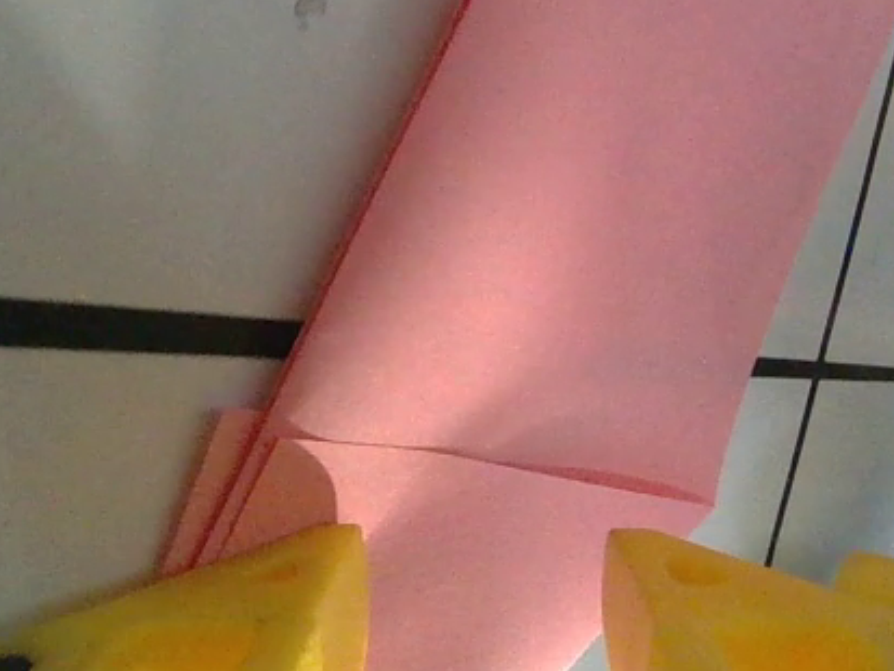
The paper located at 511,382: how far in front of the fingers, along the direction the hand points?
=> Looks like 2.2 cm.
